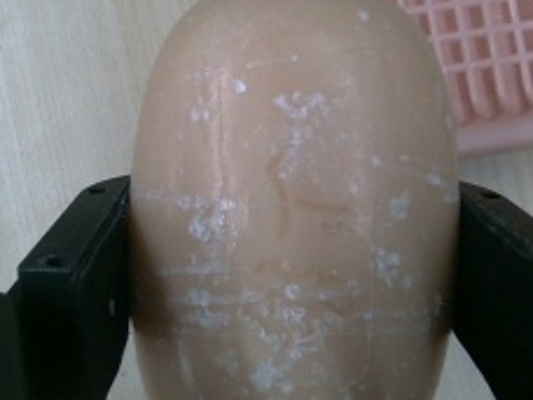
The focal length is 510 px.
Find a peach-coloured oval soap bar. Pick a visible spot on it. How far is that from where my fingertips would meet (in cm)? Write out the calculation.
Where the fingertips would meet: at (275, 202), depth ~ 11.2 cm
Peach-coloured oval soap bar: at (293, 216), depth ~ 6.9 cm
Forward = object depth - fingertip depth = 6.9 - 11.2 = -4.3 cm
Right of the fingertips ~ -0.1 cm
Down from the fingertips ~ -0.1 cm
Total distance = sqrt(forward**2 + right**2 + down**2) = sqrt((-4.3)**2 + (-0.1)**2 + (-0.1)**2) = 4.3 cm
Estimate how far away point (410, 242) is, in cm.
7.2
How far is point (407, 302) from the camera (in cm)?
7.3
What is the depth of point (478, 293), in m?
0.078
